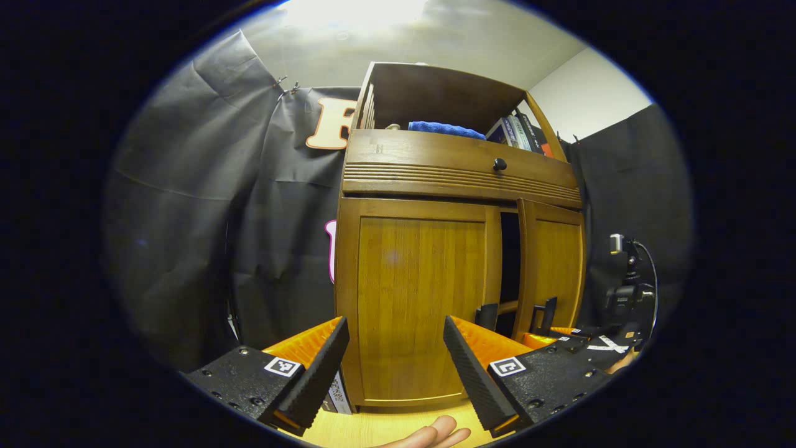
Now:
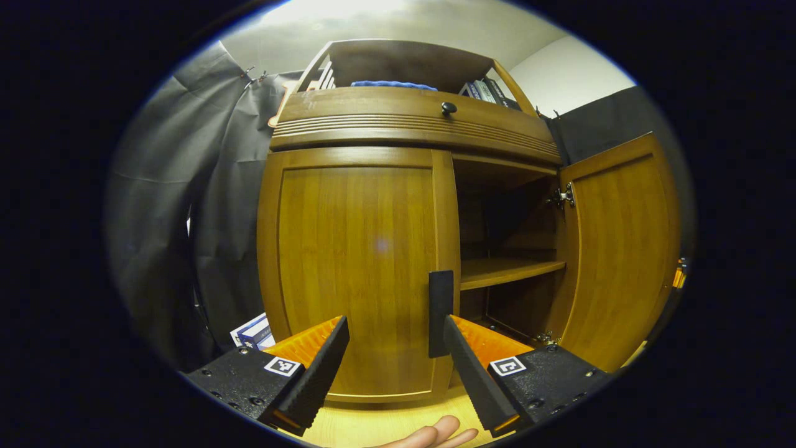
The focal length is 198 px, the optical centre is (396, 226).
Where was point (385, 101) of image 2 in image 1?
[445, 153]
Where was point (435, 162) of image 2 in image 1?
[487, 217]
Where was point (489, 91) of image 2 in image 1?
[522, 128]
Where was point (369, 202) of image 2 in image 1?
[437, 251]
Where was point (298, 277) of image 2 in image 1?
[374, 310]
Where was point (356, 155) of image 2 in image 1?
[424, 209]
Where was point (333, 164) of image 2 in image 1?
[407, 216]
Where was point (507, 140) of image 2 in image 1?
[541, 191]
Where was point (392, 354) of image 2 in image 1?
[439, 367]
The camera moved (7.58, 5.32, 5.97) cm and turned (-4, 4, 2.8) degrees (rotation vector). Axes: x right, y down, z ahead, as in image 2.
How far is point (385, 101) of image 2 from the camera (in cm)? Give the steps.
In image 1: (445, 153)
Lens distortion: too large to triangulate
Estimated depth ≈ 26.3 cm
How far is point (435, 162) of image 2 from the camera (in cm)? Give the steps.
In image 1: (487, 217)
Lens distortion: too large to triangulate
Estimated depth ≈ 25.9 cm
